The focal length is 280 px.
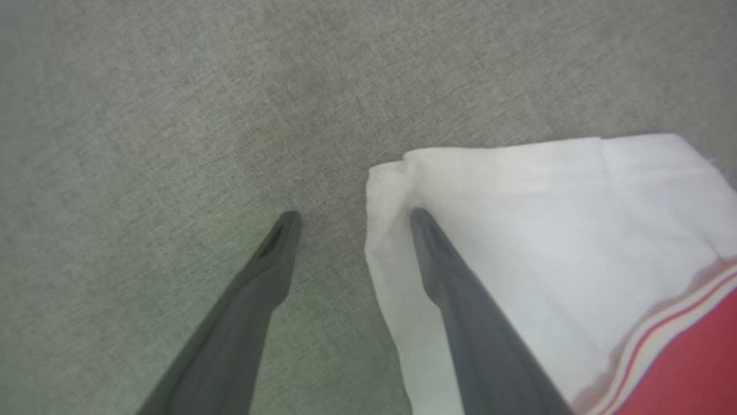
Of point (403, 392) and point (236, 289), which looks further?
point (403, 392)

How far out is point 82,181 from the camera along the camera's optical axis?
4.18 inches

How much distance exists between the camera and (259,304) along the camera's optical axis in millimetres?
72

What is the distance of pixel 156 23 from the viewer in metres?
0.107

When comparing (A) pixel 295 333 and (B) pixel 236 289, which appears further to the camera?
(A) pixel 295 333

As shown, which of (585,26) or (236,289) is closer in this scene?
(236,289)

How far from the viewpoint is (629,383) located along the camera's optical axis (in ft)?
0.350

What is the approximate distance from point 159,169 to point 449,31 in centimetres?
12.2

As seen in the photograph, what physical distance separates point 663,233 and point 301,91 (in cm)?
15.0

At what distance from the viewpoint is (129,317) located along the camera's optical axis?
10.6 centimetres

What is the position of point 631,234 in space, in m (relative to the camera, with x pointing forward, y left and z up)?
(0.106, -0.102, -0.014)

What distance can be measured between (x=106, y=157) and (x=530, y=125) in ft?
0.540

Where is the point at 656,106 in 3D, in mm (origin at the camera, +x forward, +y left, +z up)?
(108, -115, 36)

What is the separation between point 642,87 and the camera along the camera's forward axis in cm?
10.7

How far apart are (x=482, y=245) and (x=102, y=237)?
0.147m

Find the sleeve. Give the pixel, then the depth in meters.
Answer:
(547,230), 0.106 meters

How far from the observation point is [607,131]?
0.352 feet

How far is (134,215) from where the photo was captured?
10.6 centimetres
